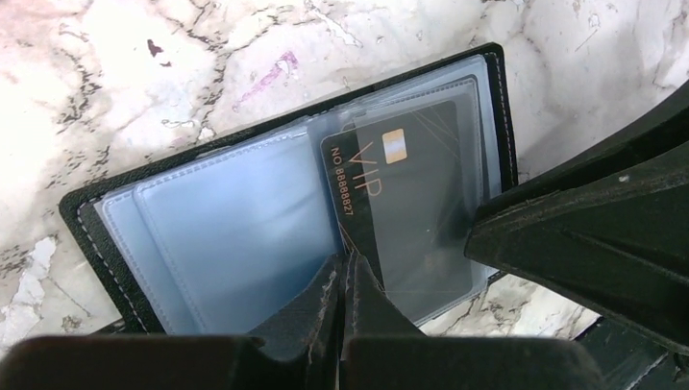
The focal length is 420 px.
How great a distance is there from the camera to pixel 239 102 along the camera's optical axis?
134 millimetres

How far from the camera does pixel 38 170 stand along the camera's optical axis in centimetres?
11.7

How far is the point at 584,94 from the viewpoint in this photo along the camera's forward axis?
0.195 metres

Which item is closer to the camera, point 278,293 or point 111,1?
point 111,1

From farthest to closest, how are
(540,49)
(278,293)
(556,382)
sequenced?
(540,49), (278,293), (556,382)

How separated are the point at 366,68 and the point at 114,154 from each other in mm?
85

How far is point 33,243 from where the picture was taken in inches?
4.69

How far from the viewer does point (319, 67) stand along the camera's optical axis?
0.142m

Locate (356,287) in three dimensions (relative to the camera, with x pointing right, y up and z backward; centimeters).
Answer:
(0.3, -2.4, -10.6)

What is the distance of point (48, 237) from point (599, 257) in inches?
6.64

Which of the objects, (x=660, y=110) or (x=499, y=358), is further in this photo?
(x=660, y=110)

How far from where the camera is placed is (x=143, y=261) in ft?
0.409

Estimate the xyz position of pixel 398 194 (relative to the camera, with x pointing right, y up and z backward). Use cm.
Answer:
(2.0, 0.0, -15.3)

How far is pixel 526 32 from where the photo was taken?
0.174 m

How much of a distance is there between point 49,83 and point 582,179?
0.167 meters

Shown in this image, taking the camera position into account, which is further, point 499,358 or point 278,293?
point 278,293

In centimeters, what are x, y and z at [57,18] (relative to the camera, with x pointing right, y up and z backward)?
(-7.4, 4.5, -11.3)

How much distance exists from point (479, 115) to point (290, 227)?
87 millimetres

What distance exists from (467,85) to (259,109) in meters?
0.079

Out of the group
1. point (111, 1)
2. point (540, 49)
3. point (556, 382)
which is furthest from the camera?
point (540, 49)

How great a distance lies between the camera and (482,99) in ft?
0.539

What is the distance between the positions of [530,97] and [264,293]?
140mm

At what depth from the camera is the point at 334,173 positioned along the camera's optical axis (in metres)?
0.140
